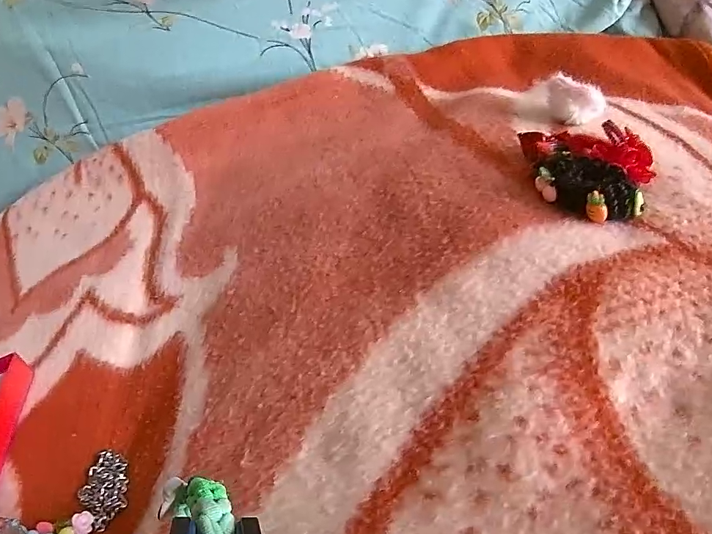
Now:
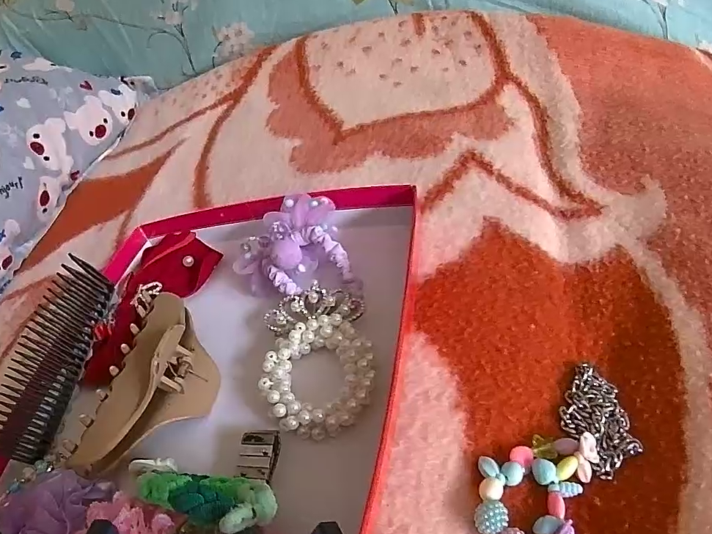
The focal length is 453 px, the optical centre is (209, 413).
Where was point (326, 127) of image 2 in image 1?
[11, 297]
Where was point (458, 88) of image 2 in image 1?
[101, 225]
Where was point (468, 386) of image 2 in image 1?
[26, 490]
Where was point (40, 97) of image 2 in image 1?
out of view
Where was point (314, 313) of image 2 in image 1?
out of view
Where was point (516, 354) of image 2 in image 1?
[58, 460]
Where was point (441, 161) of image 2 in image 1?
[67, 308]
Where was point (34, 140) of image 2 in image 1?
out of view
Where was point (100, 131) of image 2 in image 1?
out of view
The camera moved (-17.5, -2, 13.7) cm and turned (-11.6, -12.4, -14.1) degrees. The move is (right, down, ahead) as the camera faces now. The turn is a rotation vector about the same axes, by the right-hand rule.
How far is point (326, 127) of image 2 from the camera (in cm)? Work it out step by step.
Match in image 1: (11, 297)
Lens distortion: too large to triangulate
Depth ≈ 32.3 cm
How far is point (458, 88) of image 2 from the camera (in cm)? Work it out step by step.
Match in image 1: (101, 225)
Lens distortion: too large to triangulate
Depth ≈ 26.9 cm
